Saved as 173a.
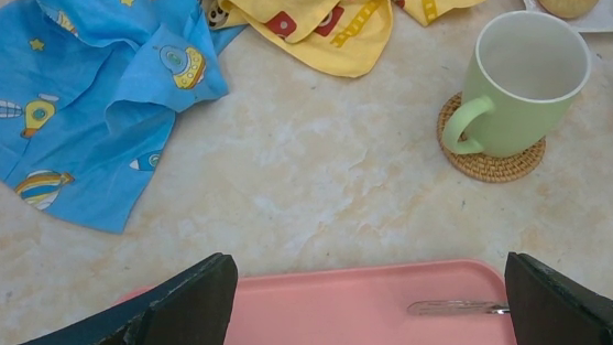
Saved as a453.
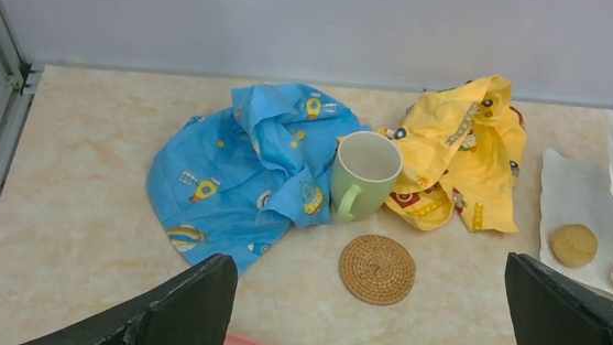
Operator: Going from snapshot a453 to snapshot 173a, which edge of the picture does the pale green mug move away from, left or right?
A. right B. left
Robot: B.
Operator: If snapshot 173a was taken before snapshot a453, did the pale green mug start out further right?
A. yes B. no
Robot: A.
